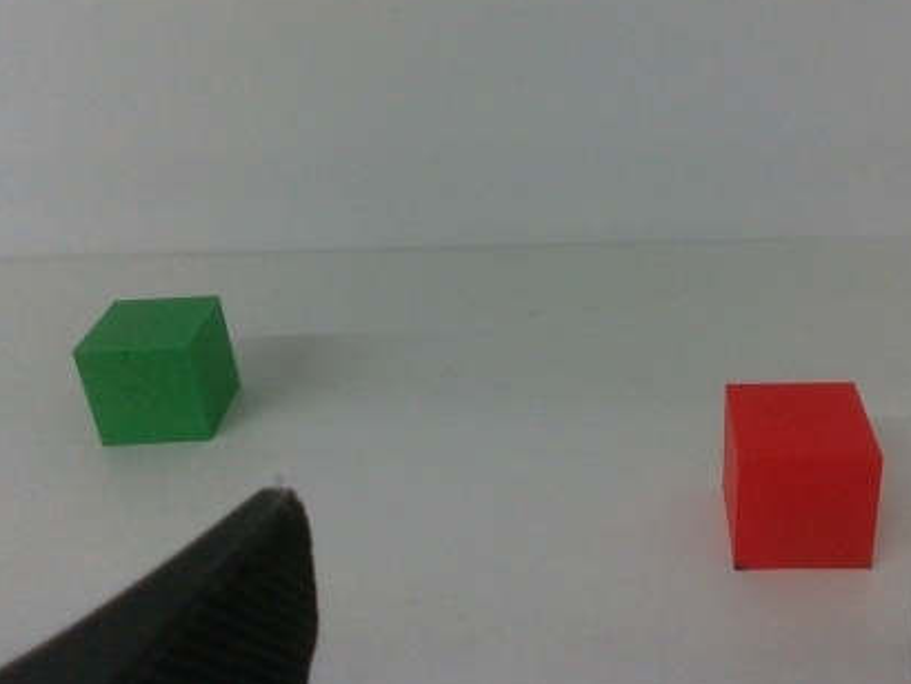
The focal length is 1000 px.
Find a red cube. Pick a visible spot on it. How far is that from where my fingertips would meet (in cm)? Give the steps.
Where the fingertips would meet: at (620, 563), depth ~ 11.9 cm
Red cube: at (801, 474), depth ~ 35.0 cm
Forward = object depth - fingertip depth = 35.0 - 11.9 = 23.1 cm
Right of the fingertips ~ 7.6 cm
Down from the fingertips ~ 3.1 cm
Total distance = sqrt(forward**2 + right**2 + down**2) = sqrt(23.1**2 + 7.6**2 + 3.1**2) = 24.5 cm
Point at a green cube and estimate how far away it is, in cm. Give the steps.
Location: (154, 369)
Edge pixels: (82, 376), (237, 365)
Span in pixels = sqrt((237 - 82)**2 + (376 - 365)**2) = 155 px
True span ~ 6.8 cm
Distance = focal length * true span / span in pixels = 1000 * 6.8 / 155 = 43.9 cm
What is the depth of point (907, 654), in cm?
33.6
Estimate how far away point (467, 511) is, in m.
0.405
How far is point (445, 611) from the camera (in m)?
0.357
